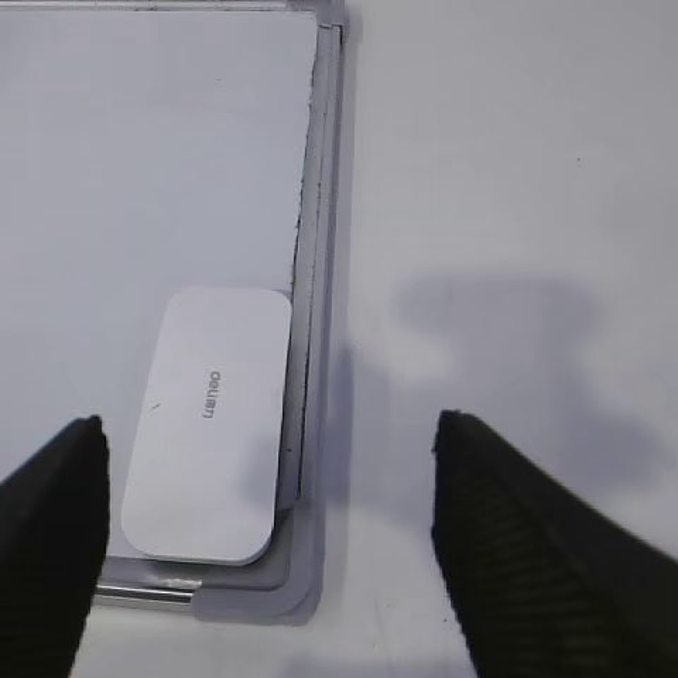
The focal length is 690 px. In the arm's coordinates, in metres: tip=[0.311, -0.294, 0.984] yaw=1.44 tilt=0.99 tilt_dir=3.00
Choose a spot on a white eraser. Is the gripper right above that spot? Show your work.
White eraser: at (208, 425)
Going straight down, the gripper lands at: (248, 630)
Offset right in the picture ≈ -0.018 m
Offset up in the picture ≈ 0.075 m
Picture right, in the arm's axes = (cos(yaw), sin(yaw)) = (cos(1.44), sin(1.44)) = (0.130, 0.991)
Picture up, in the arm's axes = (-sin(yaw), cos(yaw)) = (-0.991, 0.130)
Move = offset right × picture right + offset up × picture up = -0.018 × (0.130, 0.991) + 0.075 × (-0.991, 0.130) = (-0.077, -0.008) m
Goal = tip + move = (0.311, -0.294) + (-0.077, -0.008) = (0.234, -0.302) m
Length of the move = √((-0.077)² + (-0.008)²) = 0.077 m
Lined up (within 0.02 m)? 0.077 ≥ 0.02, so no
